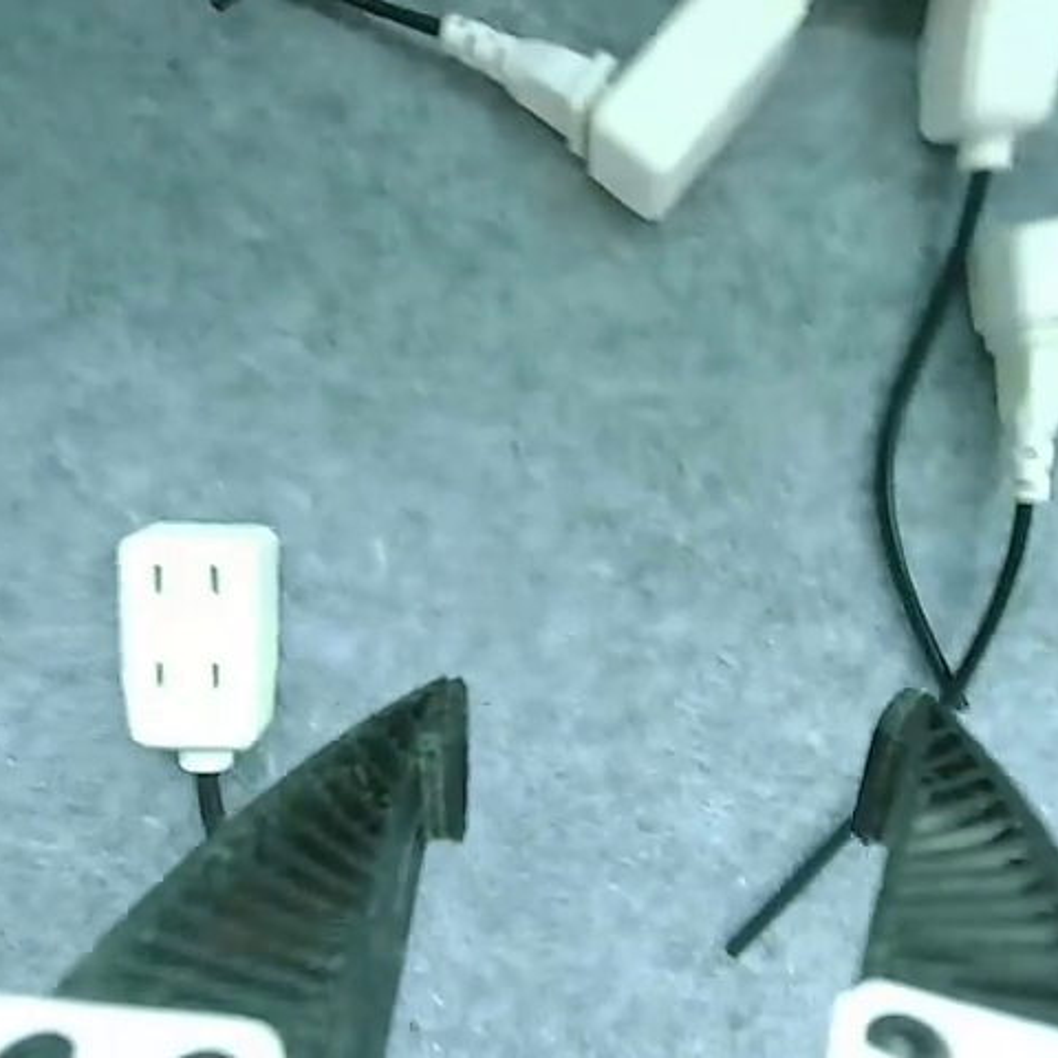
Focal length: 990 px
Input: If a laser pointer held at the plug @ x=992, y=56 put its dot on the white two-slot connector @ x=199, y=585, in which direction across the image was it shining, left or right?
Output: Left.
Input: If the photo were rotated 180 degrees, which side of the plug would the white two-slot connector be on, left or right?
Output: Right.
